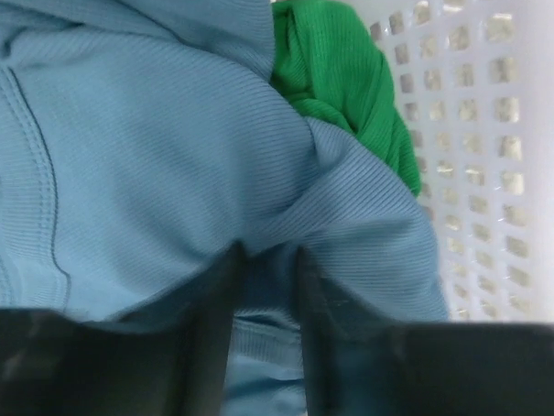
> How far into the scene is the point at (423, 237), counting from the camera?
12.9 cm
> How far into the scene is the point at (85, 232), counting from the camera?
14.0 cm
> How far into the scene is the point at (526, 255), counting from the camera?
10.7 cm
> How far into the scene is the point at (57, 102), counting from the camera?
12.4 cm
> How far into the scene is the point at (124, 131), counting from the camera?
12.7 cm
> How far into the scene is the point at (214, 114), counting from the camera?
12.4 cm
